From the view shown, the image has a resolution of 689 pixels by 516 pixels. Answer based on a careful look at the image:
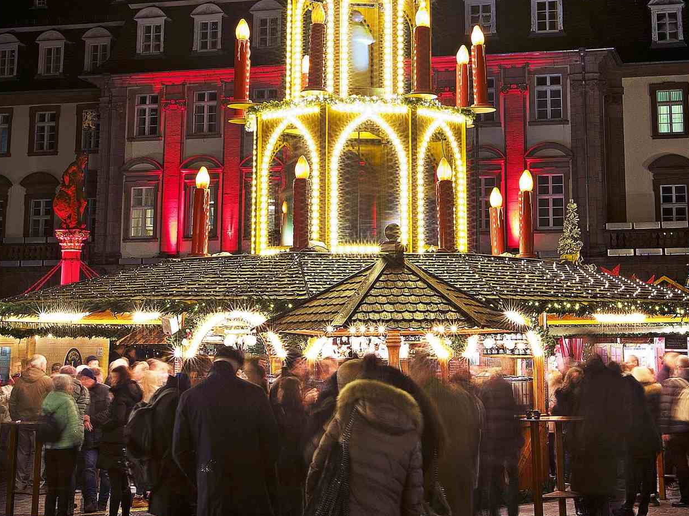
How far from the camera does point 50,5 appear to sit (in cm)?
4263

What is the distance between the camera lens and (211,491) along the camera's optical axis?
23.2 ft

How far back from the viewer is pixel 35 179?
3842cm

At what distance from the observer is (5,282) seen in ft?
120

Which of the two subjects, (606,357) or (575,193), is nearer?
(606,357)

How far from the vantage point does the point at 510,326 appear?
8.96 meters

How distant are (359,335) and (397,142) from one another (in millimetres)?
2295

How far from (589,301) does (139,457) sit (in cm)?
459

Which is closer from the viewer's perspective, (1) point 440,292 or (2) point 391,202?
(1) point 440,292

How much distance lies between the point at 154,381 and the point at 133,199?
25.0 metres

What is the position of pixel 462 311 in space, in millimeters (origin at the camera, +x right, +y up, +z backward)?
(952, -431, -8447)

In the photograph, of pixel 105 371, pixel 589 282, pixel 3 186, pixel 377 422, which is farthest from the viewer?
pixel 3 186

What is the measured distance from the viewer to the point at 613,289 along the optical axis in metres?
10.9

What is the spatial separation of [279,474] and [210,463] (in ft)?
4.55

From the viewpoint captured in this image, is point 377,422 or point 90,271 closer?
point 377,422

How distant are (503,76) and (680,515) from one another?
23962mm

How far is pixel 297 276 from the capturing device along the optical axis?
10.5 m

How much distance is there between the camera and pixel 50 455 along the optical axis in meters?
9.92

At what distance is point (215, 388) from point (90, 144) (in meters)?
32.0

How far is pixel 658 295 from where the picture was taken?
11.0 m

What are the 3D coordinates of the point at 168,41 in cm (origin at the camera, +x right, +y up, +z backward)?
(-617, 758, -3689)

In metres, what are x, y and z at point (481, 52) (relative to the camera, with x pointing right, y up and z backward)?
(1.60, 2.40, -12.19)

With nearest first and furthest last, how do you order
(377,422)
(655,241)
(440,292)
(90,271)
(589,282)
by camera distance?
(377,422) < (440,292) < (589,282) < (90,271) < (655,241)
